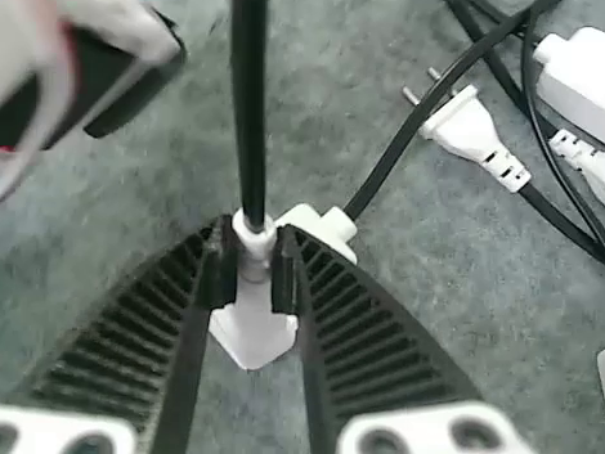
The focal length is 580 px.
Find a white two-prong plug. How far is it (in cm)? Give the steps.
Pixel: (461, 126)
Edge pixels: (442, 105), (523, 186)
Apparent size = √((523 - 442)² + (186 - 105)²) = 115 px
True size ≈ 4.0 cm
Distance from the camera = focal length · true size / apparent size = 580 · 4.0 / 115 = 20.2 cm
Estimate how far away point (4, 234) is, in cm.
20.3
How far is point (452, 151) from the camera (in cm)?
21.1
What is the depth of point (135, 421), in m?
0.077
